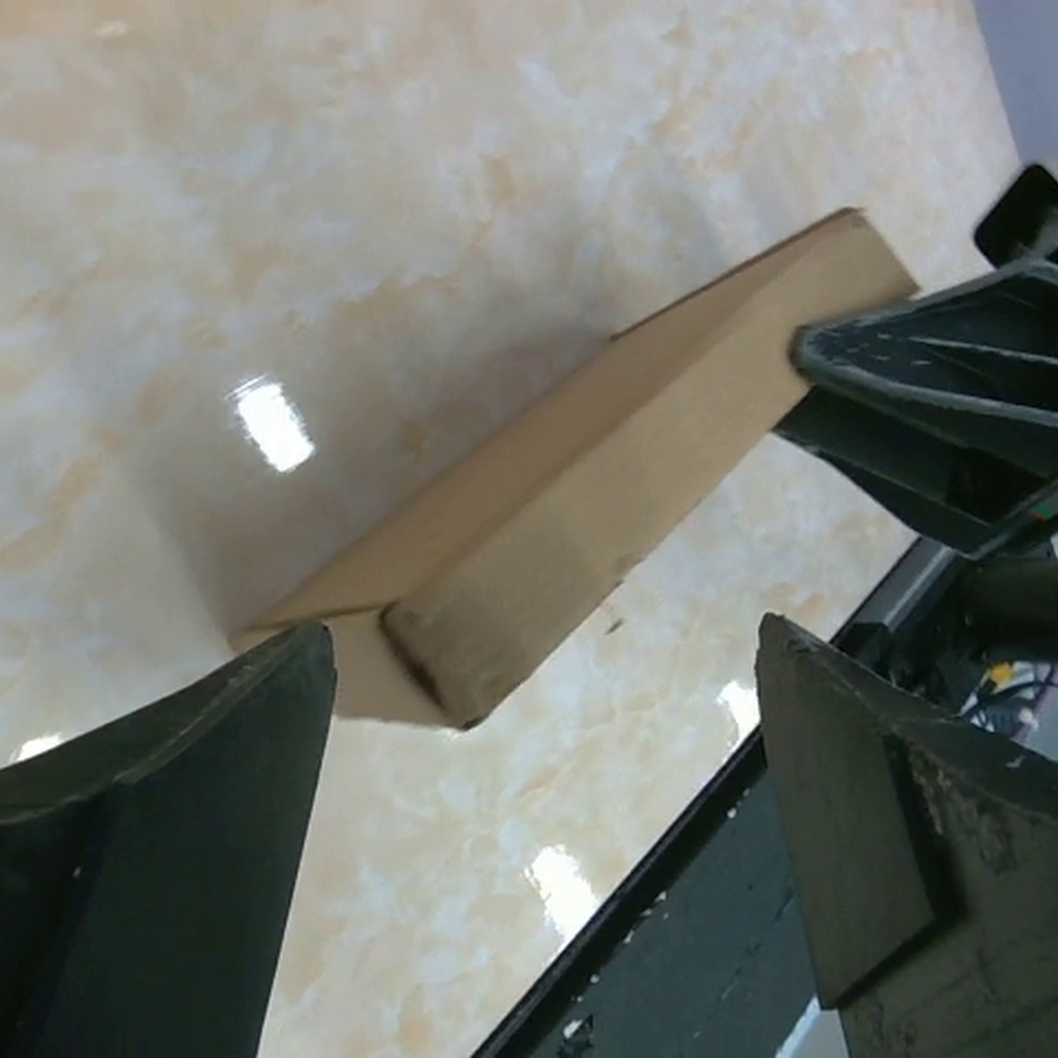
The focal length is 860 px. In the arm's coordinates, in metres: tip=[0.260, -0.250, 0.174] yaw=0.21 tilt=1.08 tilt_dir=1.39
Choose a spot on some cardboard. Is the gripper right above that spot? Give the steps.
Cardboard: pixel (488, 567)
Spot straight below the gripper: (455, 636)
Error right in the picture ≈ 0.007 m
Error up in the picture ≈ 0.015 m
Picture right, in the arm's axes = (cos(yaw), sin(yaw)) = (cos(0.21), sin(0.21)) = (0.978, 0.208)
Picture up, in the arm's axes = (-sin(yaw), cos(yaw)) = (-0.208, 0.978)
Move = error right · picture right + error up · picture up = 0.007 · (0.978, 0.208) + 0.015 · (-0.208, 0.978) = (0.004, 0.016) m
Goal = tip + move = (0.260, -0.250) + (0.004, 0.016) = (0.264, -0.234) m
Distance to move = √(0.004² + 0.016²) = 0.016 m
Lined up (within 0.02 m)? 0.016 < 0.02, so yes
